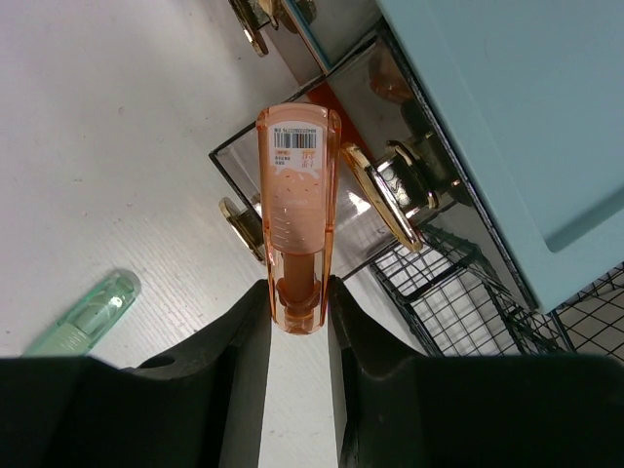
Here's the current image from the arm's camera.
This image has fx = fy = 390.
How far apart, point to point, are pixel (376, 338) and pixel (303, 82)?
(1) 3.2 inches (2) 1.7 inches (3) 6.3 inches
(3)
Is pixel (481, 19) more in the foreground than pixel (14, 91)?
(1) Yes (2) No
(1)
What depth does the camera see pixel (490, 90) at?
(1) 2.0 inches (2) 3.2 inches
(2)
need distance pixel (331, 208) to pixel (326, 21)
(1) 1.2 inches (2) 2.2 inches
(2)
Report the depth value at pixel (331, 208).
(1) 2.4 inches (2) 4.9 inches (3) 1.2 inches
(2)
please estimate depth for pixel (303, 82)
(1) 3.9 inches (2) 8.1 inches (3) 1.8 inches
(2)
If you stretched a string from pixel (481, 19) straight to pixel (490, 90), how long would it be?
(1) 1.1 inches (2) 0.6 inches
(2)
